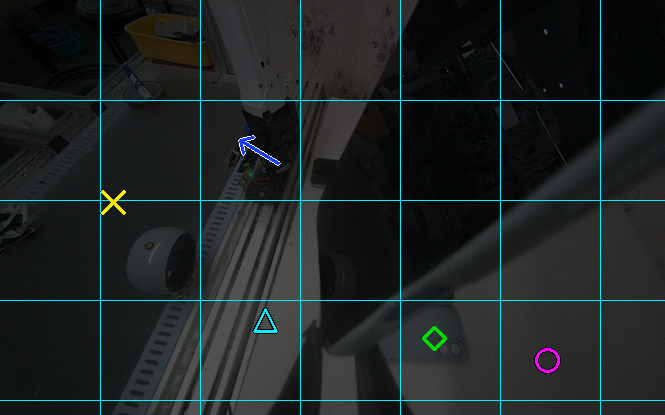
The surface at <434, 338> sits 35.9 centimetres from the camera.
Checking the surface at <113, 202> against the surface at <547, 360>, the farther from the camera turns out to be the surface at <113, 202>.
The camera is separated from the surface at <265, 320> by 36.1 centimetres.
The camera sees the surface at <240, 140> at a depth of 55.3 centimetres.
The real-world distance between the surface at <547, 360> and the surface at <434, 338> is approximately 17.2 centimetres.
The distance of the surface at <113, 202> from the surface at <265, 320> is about 37.3 centimetres.
